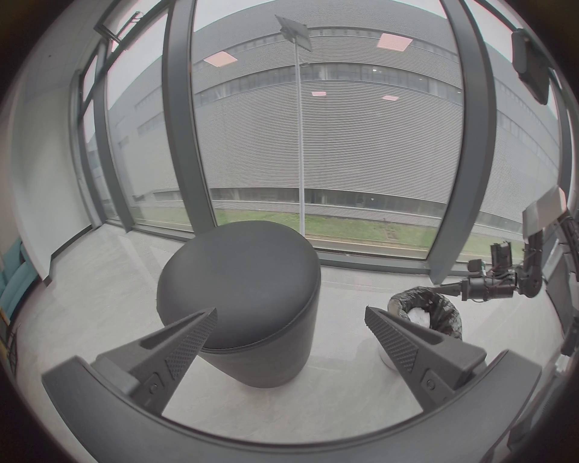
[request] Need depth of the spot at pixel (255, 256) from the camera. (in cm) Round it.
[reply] 28
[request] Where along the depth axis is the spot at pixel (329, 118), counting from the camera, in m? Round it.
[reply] 0.53
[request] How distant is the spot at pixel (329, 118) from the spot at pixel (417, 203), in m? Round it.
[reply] 0.55
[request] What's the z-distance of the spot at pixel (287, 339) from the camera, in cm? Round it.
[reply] 19
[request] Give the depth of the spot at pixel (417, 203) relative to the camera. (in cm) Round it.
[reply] 62
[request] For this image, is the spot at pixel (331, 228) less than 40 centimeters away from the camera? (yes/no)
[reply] No.
